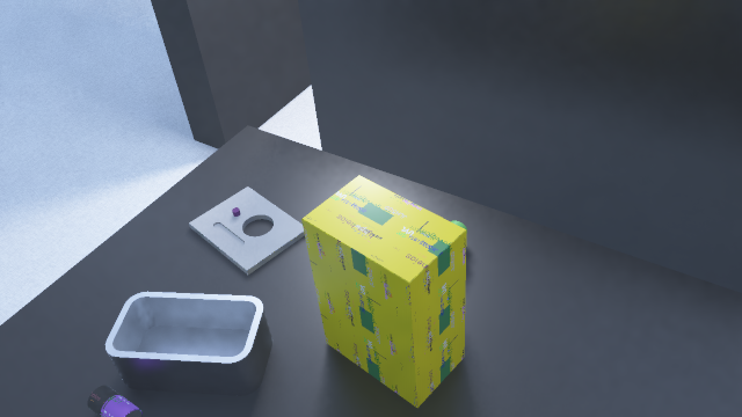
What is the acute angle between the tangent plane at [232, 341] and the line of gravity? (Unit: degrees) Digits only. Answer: 90
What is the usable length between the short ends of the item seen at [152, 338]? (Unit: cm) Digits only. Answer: 16.6
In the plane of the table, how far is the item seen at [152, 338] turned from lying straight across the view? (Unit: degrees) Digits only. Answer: 7
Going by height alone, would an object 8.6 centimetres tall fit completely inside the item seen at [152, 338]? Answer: no
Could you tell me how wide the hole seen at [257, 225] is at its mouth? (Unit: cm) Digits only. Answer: 4.9
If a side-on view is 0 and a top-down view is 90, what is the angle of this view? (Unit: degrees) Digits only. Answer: 42
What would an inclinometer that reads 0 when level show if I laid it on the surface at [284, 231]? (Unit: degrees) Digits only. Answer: 0
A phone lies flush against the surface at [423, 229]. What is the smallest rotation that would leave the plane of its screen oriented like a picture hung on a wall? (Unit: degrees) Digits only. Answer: 90
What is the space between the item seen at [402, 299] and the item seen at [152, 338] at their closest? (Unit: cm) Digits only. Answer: 7.1
